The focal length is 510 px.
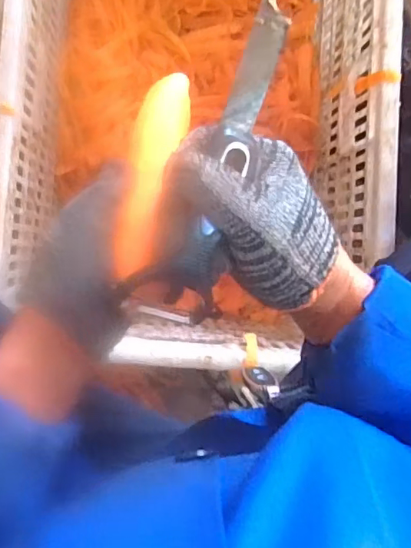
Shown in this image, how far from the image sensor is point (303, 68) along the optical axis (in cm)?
70.4

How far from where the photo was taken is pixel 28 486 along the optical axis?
0.294 metres

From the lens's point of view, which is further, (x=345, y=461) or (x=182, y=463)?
(x=182, y=463)

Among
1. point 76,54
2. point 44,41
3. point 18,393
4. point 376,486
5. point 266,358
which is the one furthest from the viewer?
point 76,54

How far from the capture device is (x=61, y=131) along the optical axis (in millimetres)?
688

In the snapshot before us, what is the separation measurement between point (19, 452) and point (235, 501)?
0.450 ft

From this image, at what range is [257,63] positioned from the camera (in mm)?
282

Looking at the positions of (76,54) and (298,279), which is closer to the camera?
(298,279)

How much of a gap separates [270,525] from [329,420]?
0.075 metres

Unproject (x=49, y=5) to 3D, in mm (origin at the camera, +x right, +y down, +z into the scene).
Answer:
(-203, -349, 610)

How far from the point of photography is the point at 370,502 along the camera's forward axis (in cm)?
22.8

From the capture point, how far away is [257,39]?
279 mm

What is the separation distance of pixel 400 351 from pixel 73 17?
0.659m

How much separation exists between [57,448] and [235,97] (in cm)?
23.3

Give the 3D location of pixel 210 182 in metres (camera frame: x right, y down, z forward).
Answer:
(0.002, -0.048, 0.260)

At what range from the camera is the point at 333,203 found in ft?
2.152

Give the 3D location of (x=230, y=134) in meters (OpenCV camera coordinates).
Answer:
(0.014, -0.080, 0.281)

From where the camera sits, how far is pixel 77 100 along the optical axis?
689 mm

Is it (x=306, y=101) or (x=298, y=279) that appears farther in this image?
(x=306, y=101)

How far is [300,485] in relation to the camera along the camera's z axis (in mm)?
228

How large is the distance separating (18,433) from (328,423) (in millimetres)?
176

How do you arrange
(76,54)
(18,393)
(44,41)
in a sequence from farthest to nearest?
1. (76,54)
2. (44,41)
3. (18,393)

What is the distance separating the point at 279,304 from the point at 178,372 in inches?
19.31
